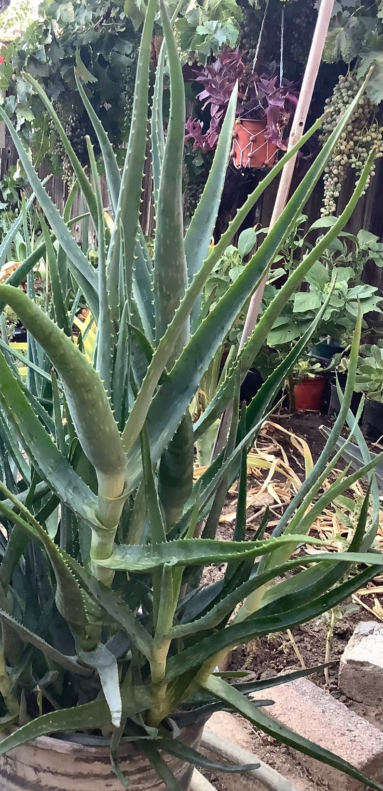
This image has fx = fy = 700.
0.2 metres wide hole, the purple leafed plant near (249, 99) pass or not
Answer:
no
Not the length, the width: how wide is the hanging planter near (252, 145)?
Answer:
About 0.21 metres.
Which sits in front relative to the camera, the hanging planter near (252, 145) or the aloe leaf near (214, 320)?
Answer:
The aloe leaf is closest.
